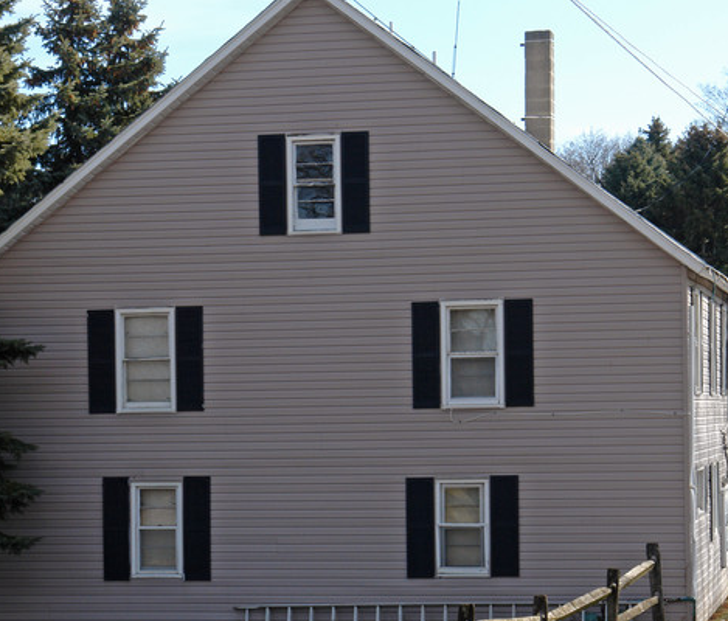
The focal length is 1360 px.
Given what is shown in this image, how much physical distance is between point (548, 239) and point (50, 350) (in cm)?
789

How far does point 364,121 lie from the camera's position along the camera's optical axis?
2068 centimetres

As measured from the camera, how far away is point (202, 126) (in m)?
21.0

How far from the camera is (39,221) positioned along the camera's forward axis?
21.3 m

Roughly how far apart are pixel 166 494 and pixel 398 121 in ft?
22.2

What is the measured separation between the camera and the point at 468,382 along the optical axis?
2054 centimetres

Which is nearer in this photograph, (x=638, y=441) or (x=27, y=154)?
(x=638, y=441)

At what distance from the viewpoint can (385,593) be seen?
20.4m

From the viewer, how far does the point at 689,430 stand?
19.8m

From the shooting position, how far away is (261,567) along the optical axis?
20677 millimetres

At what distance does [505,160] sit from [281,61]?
373cm

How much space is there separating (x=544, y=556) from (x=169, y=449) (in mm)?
5894

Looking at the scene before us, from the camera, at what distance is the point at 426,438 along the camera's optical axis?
20.5 m

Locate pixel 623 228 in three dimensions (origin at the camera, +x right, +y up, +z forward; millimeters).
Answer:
(3812, 1199, 20158)

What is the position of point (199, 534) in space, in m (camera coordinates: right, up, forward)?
(-2.51, -3.42, 20.80)

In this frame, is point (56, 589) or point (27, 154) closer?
point (56, 589)

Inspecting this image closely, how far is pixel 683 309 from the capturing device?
1988cm

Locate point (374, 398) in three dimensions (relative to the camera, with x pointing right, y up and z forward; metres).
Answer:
(0.16, -1.32, 20.61)

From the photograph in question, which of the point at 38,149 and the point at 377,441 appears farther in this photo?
the point at 38,149

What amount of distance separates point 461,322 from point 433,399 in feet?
4.11

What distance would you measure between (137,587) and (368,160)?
7423 mm
